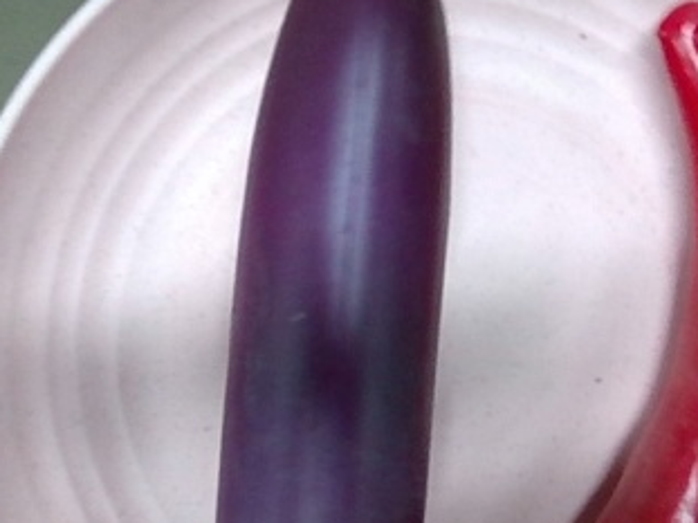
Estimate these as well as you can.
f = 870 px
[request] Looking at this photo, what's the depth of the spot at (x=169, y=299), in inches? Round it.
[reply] Approx. 8 in
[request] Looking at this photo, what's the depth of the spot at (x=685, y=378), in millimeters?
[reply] Approx. 178 mm
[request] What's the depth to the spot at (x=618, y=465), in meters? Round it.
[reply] Approx. 0.19 m
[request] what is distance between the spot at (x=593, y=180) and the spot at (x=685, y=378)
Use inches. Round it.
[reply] Approx. 2 in
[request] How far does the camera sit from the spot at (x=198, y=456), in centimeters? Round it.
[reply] Approx. 19 cm
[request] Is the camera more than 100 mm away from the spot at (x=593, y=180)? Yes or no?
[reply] Yes
